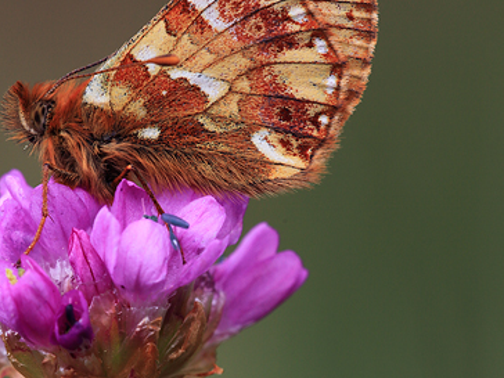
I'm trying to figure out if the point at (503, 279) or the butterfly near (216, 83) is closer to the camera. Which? The butterfly near (216, 83).
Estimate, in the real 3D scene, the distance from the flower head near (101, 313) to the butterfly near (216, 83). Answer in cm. Around 1.5 cm.
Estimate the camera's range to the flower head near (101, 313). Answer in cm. Around 7.3 cm.
